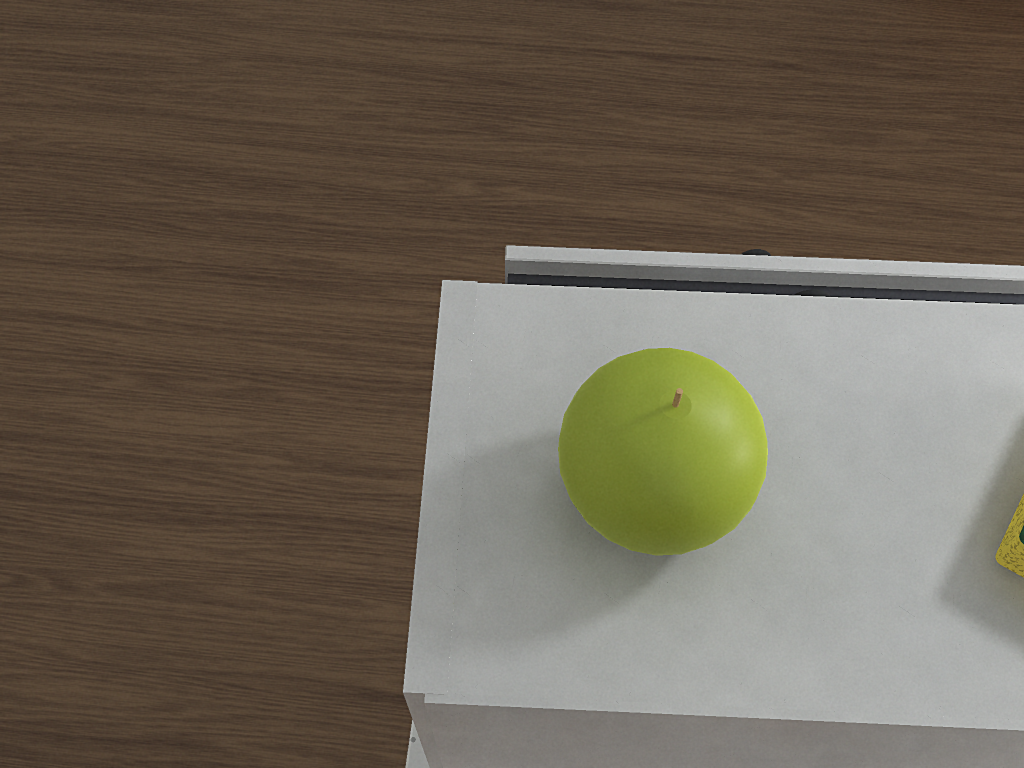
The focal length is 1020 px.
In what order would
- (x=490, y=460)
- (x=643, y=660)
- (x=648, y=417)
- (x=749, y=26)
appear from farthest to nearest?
(x=749, y=26), (x=490, y=460), (x=643, y=660), (x=648, y=417)

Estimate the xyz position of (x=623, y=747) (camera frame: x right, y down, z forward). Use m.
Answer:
(0.050, 0.163, 0.457)

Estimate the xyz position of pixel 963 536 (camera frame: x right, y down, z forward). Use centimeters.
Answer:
(19.3, 6.5, 43.4)

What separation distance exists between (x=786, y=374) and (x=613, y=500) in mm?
138

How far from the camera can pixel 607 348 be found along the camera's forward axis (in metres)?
0.48

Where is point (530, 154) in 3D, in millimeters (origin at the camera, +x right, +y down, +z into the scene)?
(41, -508, 2251)

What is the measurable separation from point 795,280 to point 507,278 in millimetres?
189

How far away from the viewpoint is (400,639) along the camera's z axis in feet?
5.60

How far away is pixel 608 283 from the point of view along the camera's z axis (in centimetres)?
67.1

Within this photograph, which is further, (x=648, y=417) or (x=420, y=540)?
(x=420, y=540)

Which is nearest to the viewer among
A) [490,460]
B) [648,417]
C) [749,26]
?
[648,417]

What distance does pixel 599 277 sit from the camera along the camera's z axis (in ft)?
2.21

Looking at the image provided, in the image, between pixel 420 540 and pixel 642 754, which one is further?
pixel 642 754

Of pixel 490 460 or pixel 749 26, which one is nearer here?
pixel 490 460

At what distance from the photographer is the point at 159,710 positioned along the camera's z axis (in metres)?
1.65

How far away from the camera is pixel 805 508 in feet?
1.44

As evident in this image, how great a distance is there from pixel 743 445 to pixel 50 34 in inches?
99.24

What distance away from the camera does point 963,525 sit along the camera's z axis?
0.44 m

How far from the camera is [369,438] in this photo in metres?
1.90

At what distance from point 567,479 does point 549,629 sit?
6.4 centimetres

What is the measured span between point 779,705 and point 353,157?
2000 mm

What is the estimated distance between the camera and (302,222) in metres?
2.15
